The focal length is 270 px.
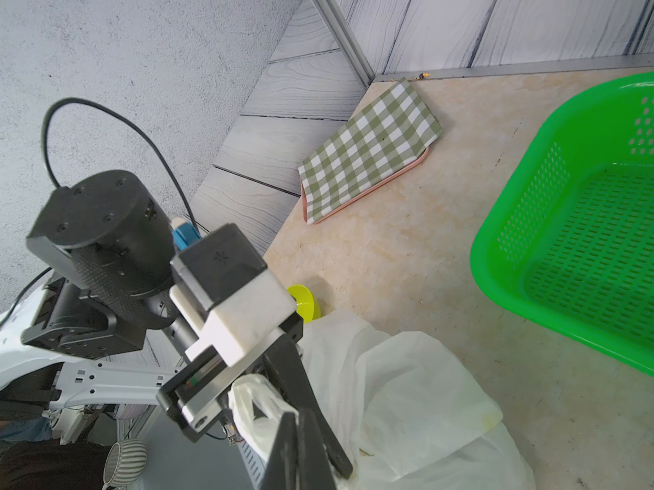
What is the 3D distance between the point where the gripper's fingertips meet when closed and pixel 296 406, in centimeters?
6.8

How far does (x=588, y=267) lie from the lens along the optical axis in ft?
1.148

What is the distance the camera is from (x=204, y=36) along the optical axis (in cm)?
54.5

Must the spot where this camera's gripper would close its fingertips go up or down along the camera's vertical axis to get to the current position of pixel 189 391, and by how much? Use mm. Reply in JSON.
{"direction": "down", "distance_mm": 20}

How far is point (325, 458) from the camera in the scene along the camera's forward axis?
0.224 feet

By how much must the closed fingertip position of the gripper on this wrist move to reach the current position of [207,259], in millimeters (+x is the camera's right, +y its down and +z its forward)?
(-37, -51, 8)

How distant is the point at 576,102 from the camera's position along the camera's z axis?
1.131ft

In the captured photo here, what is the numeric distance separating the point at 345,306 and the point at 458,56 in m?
0.509

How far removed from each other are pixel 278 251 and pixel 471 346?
1.520 ft

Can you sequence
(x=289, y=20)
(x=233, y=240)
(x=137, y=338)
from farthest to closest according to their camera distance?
(x=289, y=20) → (x=137, y=338) → (x=233, y=240)

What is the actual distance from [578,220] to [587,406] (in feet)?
0.658

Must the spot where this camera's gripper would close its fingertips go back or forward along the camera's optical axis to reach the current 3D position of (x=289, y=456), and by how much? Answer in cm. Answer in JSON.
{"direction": "back", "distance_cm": 2.4}

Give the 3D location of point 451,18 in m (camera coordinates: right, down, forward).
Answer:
(0.218, -0.377, 0.543)

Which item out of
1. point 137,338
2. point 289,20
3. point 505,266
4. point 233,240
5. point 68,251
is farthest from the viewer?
point 289,20

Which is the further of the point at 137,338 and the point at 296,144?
the point at 296,144

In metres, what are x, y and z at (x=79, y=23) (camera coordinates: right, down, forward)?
(-0.413, -0.343, 0.436)

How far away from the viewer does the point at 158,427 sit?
2.310ft

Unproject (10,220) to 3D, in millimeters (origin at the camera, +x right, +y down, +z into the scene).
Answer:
(-583, -44, 450)

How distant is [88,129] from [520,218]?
708 millimetres

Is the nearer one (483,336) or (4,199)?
(483,336)

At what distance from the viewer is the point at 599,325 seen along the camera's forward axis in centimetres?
32.3

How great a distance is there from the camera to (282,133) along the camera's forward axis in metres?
0.707

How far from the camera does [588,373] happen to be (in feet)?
1.031

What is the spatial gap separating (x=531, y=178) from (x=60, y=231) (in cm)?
43.3

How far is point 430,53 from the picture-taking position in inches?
24.51

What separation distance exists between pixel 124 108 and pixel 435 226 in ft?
2.003
